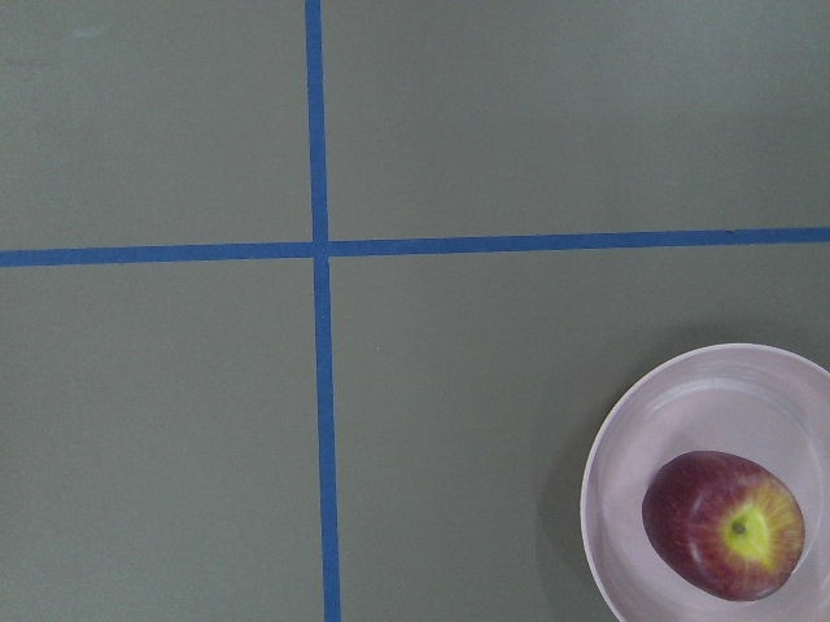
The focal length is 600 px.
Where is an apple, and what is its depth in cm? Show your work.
Location: (721, 518)
Edges: (688, 581), (758, 466)
Apparent size = sqrt((758 - 688)^2 + (581 - 466)^2) = 135 px
Physical size: about 7.3 cm
Depth = focal length * physical size / apparent size = 600 * 7.3 / 135 = 32.4 cm
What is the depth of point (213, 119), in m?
0.38
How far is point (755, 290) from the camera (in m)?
0.39
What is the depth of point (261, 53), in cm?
38.5
